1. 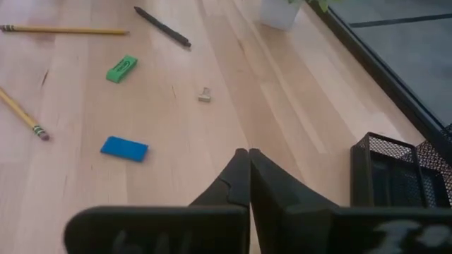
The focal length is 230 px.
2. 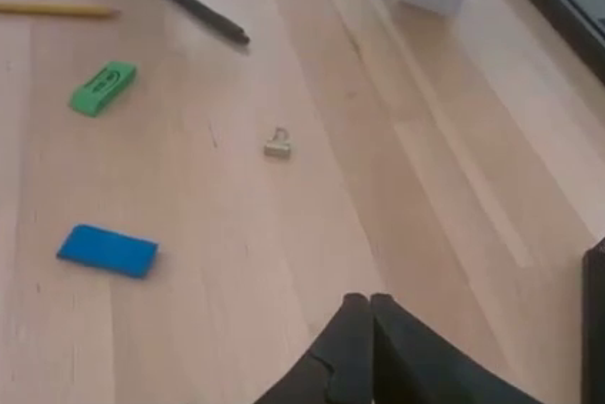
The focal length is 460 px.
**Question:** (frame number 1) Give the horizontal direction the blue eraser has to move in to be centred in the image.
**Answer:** Right

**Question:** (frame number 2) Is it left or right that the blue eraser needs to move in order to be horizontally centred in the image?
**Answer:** Right

